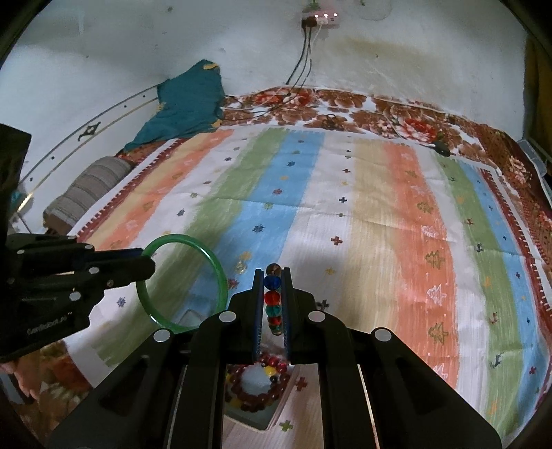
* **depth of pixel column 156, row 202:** 0.481 metres
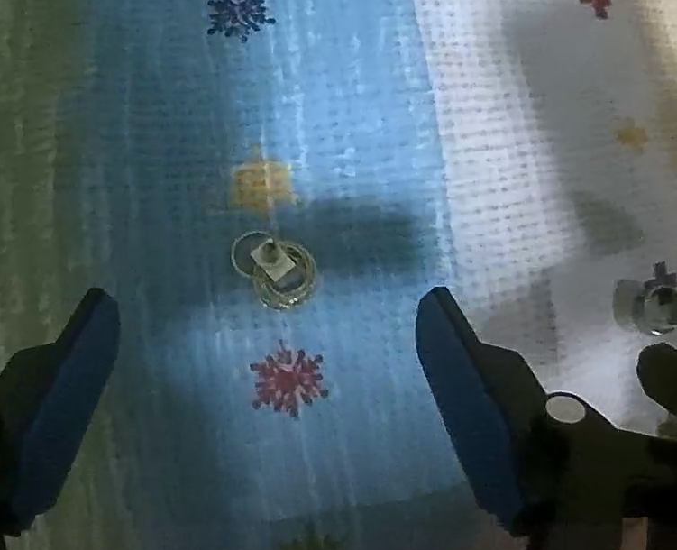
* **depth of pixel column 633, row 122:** 0.188 metres
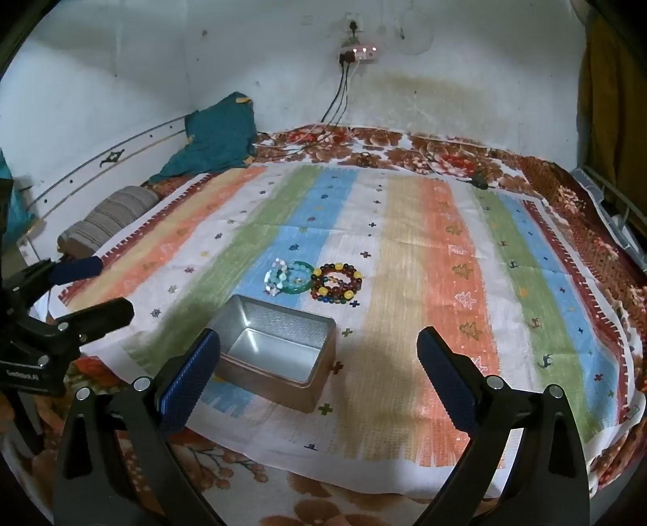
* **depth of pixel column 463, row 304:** 0.358 metres
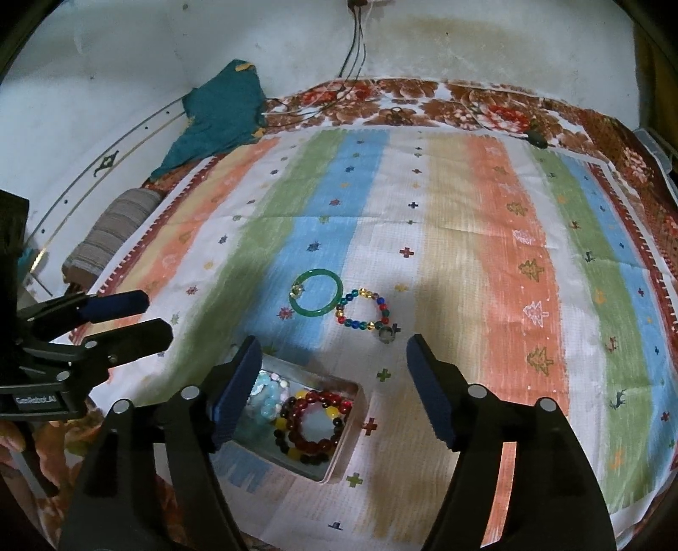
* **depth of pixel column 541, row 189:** 0.391 metres
